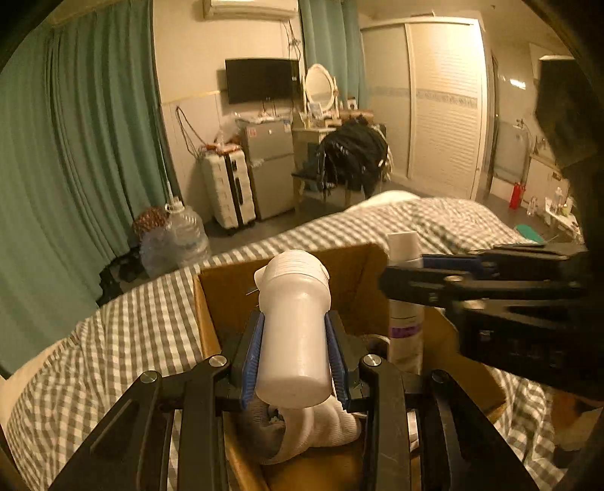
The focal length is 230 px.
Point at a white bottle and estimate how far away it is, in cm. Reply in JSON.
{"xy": [294, 375], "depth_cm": 7.7}
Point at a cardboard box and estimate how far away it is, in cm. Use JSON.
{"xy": [223, 306], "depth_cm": 20.7}
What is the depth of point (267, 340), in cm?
9.4
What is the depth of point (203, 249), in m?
1.426
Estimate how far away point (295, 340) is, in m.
0.089
